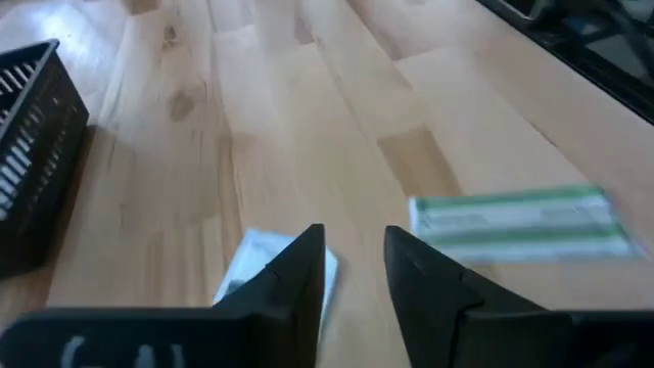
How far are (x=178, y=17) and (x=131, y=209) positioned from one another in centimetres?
27.4

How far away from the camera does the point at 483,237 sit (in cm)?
14.1

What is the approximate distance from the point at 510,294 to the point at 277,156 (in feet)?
0.495

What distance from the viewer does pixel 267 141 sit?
0.204 m

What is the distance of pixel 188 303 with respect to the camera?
14.2 cm

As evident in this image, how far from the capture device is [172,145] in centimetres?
21.6

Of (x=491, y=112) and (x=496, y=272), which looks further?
(x=491, y=112)

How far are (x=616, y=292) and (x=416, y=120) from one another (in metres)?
0.122

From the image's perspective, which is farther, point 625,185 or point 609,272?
point 625,185

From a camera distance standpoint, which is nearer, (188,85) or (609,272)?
(609,272)

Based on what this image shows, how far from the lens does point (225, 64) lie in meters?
0.277

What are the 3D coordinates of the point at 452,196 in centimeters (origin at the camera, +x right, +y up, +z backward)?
(5.8, -0.4, -15.7)

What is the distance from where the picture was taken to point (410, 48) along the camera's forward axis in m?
0.250

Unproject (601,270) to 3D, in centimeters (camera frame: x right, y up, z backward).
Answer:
(10.4, -3.2, -12.5)

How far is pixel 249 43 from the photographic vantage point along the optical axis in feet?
0.975

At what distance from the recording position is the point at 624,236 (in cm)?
13.2

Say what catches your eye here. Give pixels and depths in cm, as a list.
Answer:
- square white packet [255,249]: 15.4 cm
- green-and-white strip [523,222]: 14.3 cm
